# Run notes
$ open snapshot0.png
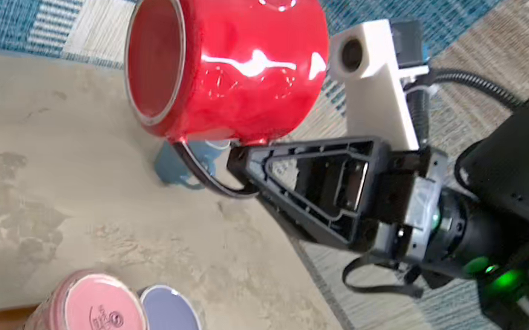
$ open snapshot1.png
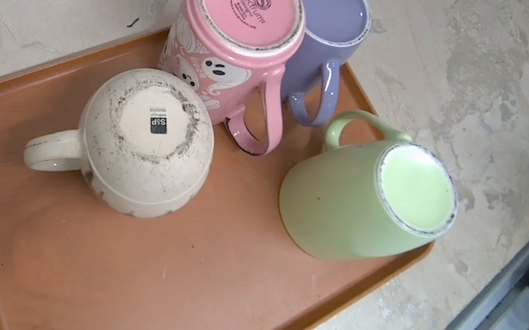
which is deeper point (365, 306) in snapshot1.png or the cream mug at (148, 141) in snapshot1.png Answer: I'd go with point (365, 306) in snapshot1.png.
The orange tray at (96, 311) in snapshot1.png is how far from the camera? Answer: Close to 26.7cm.
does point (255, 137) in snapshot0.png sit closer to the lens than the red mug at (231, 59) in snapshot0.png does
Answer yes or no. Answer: no
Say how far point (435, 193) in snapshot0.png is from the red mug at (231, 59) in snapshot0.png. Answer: About 14.3cm apart.
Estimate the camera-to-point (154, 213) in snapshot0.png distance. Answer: Roughly 56.5cm from the viewpoint.
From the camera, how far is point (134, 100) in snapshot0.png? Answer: That's 23.5cm.
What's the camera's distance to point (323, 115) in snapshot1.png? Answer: About 33.2cm.
